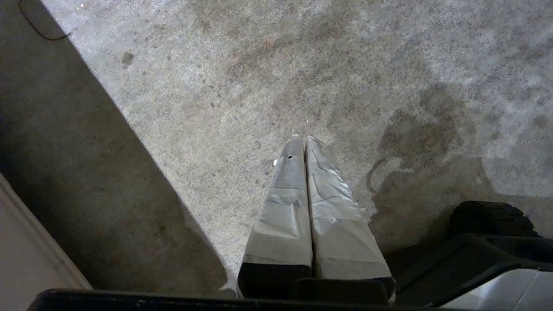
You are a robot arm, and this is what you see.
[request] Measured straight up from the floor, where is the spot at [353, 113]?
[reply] It's 0 millimeters up.
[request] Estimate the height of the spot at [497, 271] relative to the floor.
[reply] It's 250 millimeters up.
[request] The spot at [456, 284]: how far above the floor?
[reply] It's 235 millimeters up.
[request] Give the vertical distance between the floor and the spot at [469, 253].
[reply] Its height is 213 millimeters.
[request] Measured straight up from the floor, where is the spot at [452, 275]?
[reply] It's 221 millimeters up.
